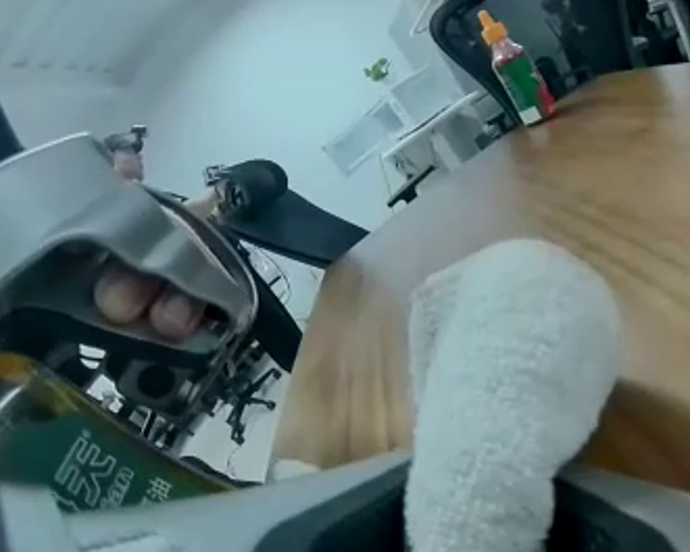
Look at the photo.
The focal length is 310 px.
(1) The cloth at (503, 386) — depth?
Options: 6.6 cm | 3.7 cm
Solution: 6.6 cm
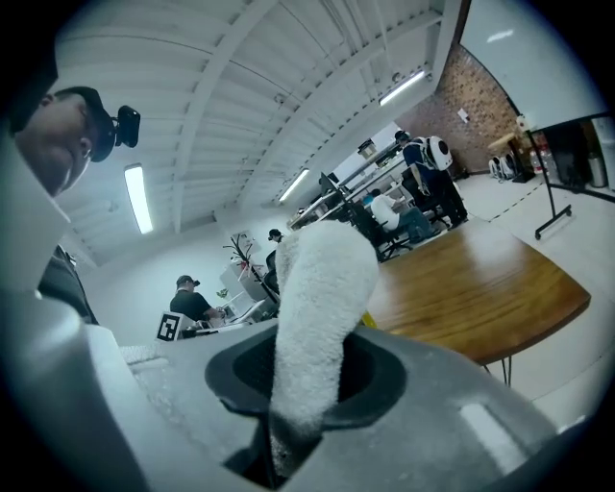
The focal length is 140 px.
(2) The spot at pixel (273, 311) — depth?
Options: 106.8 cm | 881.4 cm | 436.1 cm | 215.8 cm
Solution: 215.8 cm
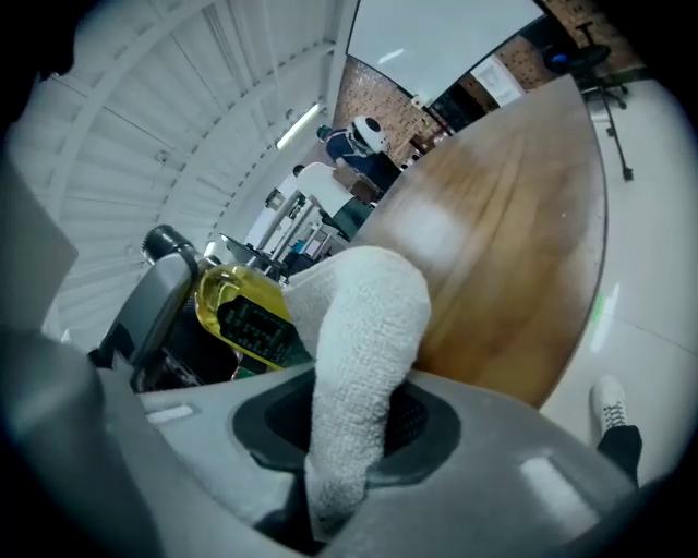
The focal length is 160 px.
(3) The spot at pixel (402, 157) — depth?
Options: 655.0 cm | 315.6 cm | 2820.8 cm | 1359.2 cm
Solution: 315.6 cm
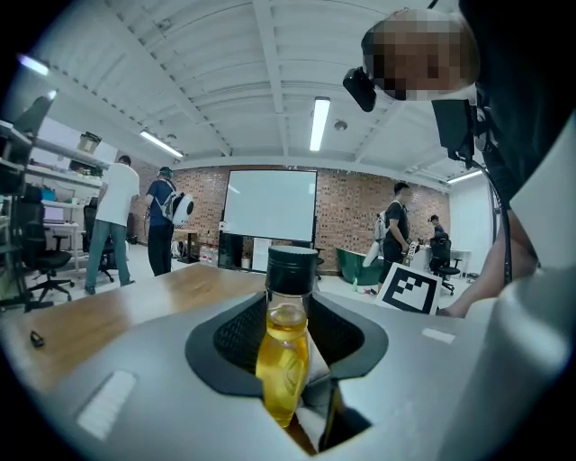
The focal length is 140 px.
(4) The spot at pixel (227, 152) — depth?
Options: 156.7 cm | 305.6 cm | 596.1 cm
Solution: 305.6 cm
